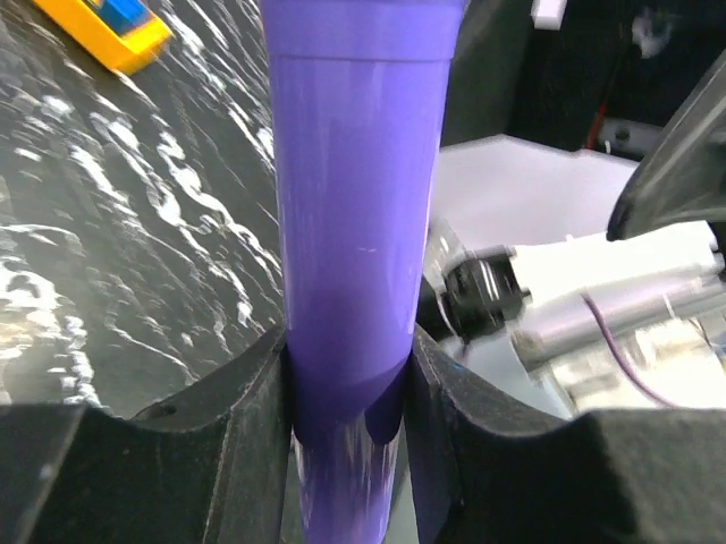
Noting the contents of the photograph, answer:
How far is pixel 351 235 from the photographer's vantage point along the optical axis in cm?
8.9

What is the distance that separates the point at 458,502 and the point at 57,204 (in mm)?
327

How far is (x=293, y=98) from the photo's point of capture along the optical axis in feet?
0.26

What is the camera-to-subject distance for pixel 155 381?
0.30 m

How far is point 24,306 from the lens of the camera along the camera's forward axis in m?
0.26

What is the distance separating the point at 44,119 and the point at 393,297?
0.34 m

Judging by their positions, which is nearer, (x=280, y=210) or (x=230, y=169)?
(x=280, y=210)

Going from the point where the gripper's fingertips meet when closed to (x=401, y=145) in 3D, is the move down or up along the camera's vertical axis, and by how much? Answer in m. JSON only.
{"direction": "up", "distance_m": 0.042}

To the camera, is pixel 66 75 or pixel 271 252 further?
pixel 271 252

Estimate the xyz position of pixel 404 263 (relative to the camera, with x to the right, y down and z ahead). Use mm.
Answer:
(11, -3, 97)

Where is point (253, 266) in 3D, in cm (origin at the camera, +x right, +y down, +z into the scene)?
(-9.2, -0.8, 40.7)

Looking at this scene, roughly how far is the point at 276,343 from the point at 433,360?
40 mm

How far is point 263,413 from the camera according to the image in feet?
0.28

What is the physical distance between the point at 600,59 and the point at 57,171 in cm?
33.4

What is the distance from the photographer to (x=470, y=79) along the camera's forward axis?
173 millimetres

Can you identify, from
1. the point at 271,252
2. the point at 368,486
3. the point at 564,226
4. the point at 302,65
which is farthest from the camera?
the point at 564,226

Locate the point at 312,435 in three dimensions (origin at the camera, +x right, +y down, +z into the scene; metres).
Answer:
(-0.012, 0.044, 0.122)

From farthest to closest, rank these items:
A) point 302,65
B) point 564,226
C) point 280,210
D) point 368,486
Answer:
1. point 564,226
2. point 368,486
3. point 280,210
4. point 302,65

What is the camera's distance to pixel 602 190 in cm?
66.7

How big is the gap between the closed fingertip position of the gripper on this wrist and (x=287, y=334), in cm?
3.9

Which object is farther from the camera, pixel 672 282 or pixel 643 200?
pixel 672 282

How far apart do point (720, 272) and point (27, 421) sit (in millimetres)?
556

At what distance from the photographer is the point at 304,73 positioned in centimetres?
7.6

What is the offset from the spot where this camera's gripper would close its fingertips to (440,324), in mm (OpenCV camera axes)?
(103, 39, 373)

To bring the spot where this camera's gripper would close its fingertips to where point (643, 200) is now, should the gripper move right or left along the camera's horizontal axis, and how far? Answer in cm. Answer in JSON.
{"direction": "right", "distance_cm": 7.7}

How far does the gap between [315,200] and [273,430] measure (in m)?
0.05

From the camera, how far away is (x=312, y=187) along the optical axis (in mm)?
86
